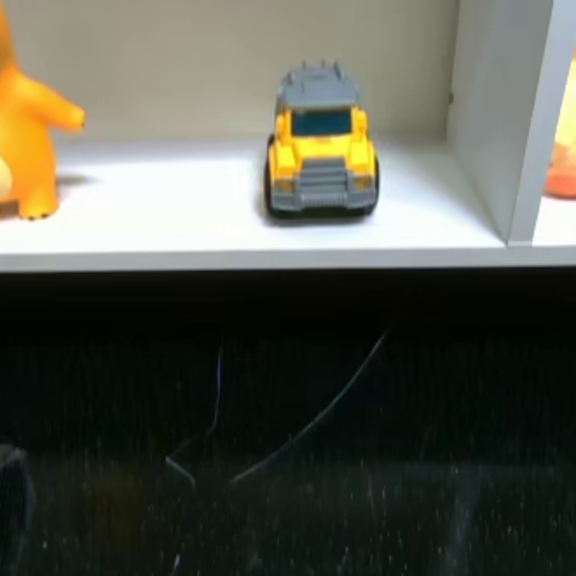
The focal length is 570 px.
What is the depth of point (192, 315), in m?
0.414
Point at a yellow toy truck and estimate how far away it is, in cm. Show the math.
Location: (323, 164)
Endpoints: (269, 140), (370, 140)
Size in the image = 370 - 269 = 101 px
Actual size: about 5.4 cm
Depth = focal length * actual size / size in the image = 570 * 5.4 / 101 = 30.5 cm
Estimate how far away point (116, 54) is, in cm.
44.0
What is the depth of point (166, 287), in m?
0.451
